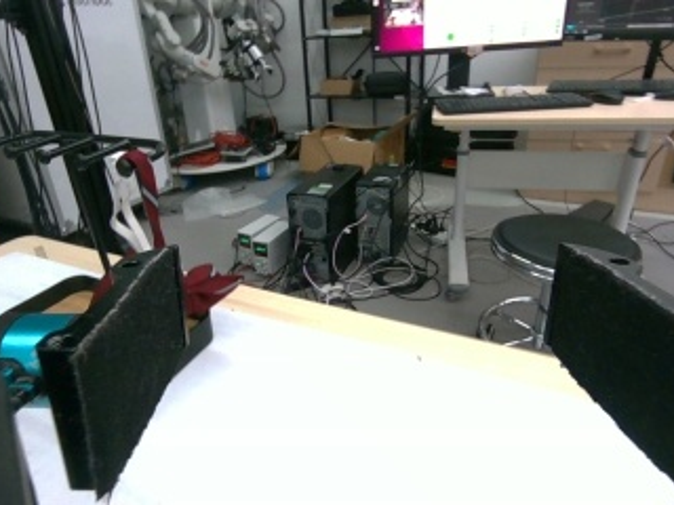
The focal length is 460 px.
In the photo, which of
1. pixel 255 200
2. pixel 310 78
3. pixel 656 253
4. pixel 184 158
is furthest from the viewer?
pixel 310 78

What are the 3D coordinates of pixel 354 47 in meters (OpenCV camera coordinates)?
(0.122, -1.445, 3.217)

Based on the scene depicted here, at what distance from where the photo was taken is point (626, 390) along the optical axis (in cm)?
7.7

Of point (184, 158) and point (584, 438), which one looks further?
point (184, 158)

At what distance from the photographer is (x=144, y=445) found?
32.7 cm

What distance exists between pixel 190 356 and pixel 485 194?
2429 mm

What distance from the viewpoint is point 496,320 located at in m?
1.437

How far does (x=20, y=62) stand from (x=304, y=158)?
1746 millimetres

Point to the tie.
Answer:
[146,194]

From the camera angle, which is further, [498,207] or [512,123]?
[498,207]

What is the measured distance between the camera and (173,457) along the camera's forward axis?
31.7cm

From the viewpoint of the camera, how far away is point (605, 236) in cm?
108.5

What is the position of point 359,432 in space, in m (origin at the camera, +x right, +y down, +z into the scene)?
(0.016, 0.131, 0.333)

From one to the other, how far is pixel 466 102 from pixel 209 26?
6.914ft

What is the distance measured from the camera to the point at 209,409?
0.358 metres

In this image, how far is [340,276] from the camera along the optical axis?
5.882 feet

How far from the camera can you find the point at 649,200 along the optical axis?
235.6 centimetres

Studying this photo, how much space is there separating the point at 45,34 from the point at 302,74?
7.777 feet
